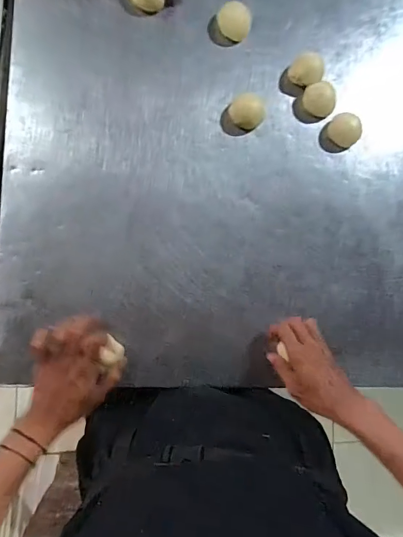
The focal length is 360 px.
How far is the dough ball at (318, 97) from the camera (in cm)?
59.5
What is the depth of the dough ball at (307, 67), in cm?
59.5
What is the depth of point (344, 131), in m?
0.585
